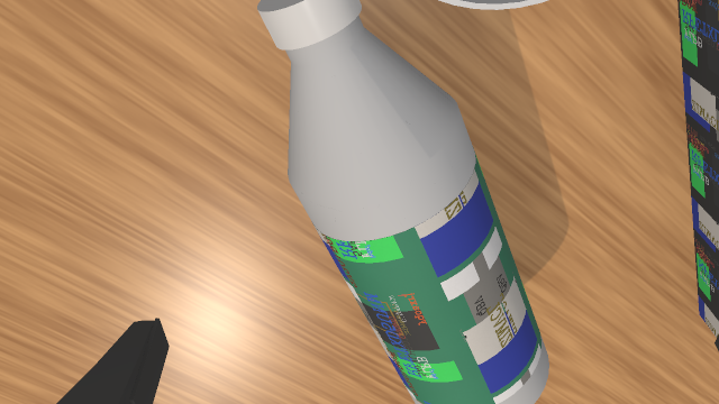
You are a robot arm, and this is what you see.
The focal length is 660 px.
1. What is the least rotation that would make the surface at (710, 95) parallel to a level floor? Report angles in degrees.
~90 degrees
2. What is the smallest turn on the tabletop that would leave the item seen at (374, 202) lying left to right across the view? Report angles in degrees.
~68 degrees
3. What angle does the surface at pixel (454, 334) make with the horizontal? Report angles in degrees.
~2 degrees
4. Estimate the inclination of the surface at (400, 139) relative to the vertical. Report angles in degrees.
~54 degrees
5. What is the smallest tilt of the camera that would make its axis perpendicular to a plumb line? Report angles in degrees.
~56 degrees
